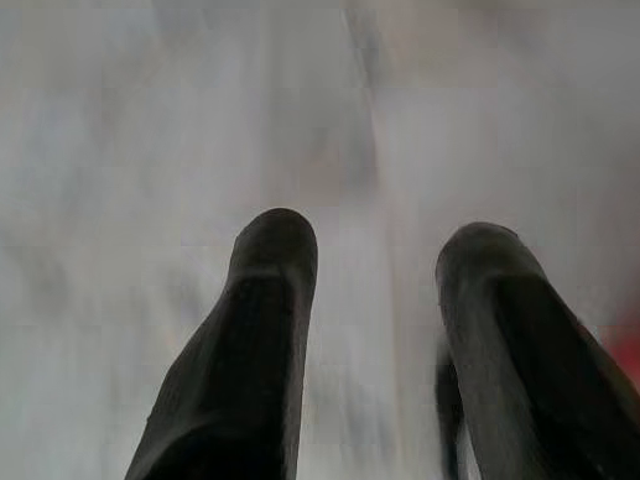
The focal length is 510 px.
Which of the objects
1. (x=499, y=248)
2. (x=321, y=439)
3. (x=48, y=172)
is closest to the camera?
(x=499, y=248)

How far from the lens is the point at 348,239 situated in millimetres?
671

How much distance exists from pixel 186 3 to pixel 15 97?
0.32 meters

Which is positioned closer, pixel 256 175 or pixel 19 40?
pixel 256 175

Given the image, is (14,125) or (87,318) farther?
(14,125)

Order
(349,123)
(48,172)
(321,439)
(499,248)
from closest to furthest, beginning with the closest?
(499,248) → (321,439) → (349,123) → (48,172)

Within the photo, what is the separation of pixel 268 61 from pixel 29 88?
404 millimetres

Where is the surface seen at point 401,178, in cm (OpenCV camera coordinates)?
(11.1, -8.4, 67.8)

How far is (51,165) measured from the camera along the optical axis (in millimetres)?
808

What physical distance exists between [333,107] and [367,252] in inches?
8.73

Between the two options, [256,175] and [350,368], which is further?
[256,175]

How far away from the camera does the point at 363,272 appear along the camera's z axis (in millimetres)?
660

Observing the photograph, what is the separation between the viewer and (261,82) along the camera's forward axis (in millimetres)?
764

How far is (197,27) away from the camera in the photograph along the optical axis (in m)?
0.81

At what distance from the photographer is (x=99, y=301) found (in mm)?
731

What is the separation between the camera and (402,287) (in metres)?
0.65

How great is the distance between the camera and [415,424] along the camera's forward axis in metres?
0.62

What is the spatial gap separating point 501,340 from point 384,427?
601 mm

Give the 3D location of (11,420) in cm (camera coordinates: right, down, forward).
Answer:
(-43.6, 25.5, 73.7)

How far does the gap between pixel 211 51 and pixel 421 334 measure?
21.34 inches

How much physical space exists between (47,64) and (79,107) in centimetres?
10.2

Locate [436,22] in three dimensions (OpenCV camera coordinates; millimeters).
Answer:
(179, -336, 757)

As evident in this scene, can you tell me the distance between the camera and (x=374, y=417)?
0.63 m
